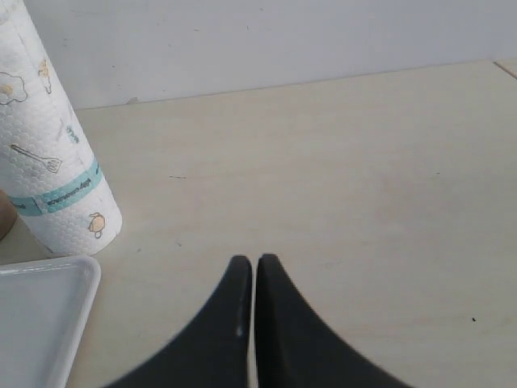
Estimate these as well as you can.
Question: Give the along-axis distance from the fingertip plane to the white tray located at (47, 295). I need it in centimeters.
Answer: 20.3cm

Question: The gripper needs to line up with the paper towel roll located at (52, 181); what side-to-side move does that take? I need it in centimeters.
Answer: left by 17.1cm

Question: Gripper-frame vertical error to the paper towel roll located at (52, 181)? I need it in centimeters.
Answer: down by 5.1cm

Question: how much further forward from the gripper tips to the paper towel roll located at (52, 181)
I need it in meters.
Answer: 0.220m

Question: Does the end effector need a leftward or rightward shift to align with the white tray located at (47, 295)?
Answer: left

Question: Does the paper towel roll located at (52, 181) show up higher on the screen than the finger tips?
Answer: yes

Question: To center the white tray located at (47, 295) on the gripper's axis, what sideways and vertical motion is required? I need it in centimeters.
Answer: left by 18.6cm, down by 15.5cm

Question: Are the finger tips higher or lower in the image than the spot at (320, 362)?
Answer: higher

